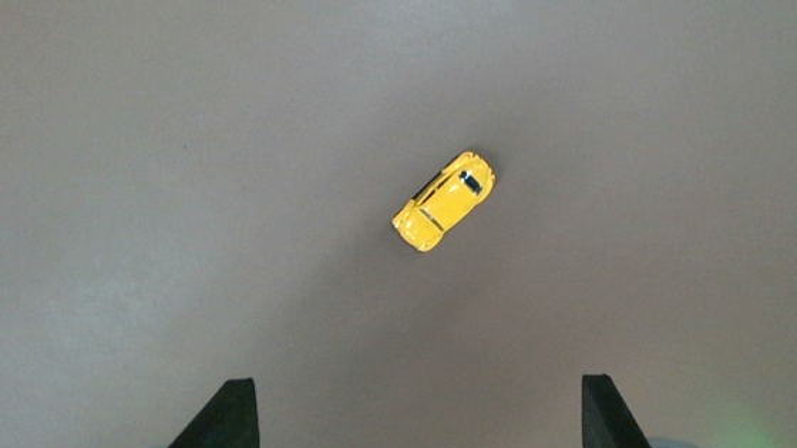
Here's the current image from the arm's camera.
(1) The gripper must shift which way to line up with the yellow beetle car, left or right?
Solution: right
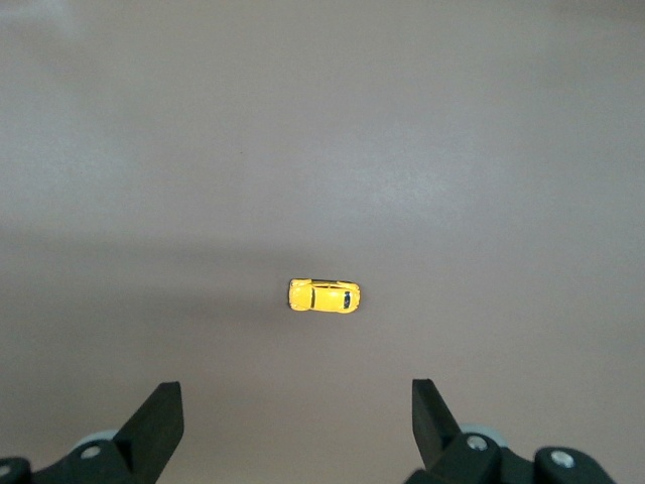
(2) The gripper must shift which way to line up with the yellow beetle car, left or right?
Solution: right
